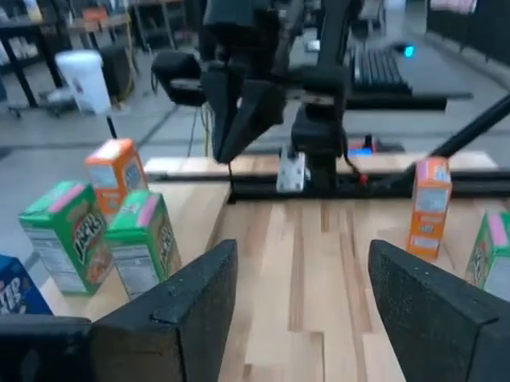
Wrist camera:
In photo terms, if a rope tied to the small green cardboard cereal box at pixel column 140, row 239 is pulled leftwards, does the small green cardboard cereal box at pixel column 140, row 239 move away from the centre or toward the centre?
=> away from the centre
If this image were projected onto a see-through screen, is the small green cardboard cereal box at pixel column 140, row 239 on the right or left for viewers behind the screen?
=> right
